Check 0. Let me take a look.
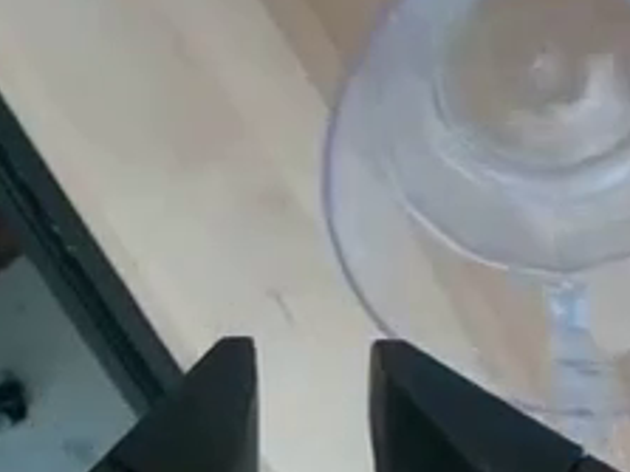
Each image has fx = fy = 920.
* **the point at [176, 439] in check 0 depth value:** 77 millimetres
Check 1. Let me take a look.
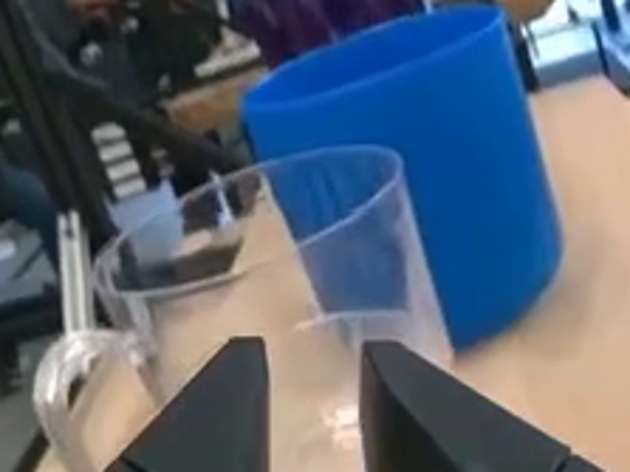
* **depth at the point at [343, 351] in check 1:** 188 millimetres
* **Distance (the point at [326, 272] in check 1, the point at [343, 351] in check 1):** 17 millimetres
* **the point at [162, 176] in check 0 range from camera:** 225 millimetres
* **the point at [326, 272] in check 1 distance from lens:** 185 millimetres
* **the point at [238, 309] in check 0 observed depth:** 235 millimetres
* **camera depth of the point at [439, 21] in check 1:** 314 millimetres
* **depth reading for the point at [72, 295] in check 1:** 786 millimetres
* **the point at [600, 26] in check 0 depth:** 195 millimetres
